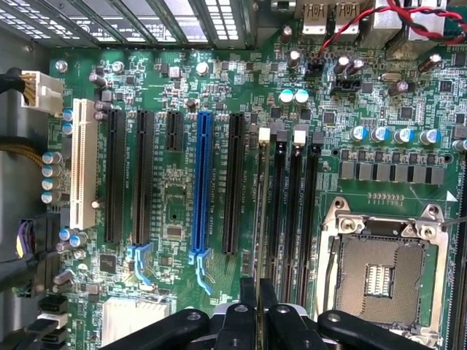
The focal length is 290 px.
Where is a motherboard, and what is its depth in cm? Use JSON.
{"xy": [281, 163], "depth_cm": 18.3}
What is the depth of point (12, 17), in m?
0.159
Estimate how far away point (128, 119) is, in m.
0.196
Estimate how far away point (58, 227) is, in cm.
20.2
